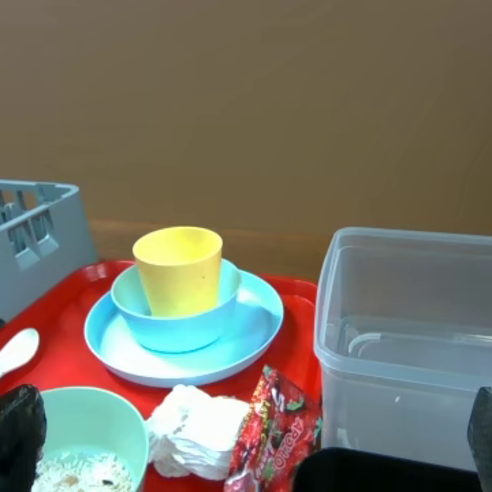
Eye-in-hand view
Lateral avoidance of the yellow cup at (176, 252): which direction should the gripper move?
Right
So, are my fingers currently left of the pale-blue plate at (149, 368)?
No
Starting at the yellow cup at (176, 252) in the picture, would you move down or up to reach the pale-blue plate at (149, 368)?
Down
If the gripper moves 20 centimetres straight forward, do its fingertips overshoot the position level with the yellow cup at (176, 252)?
No
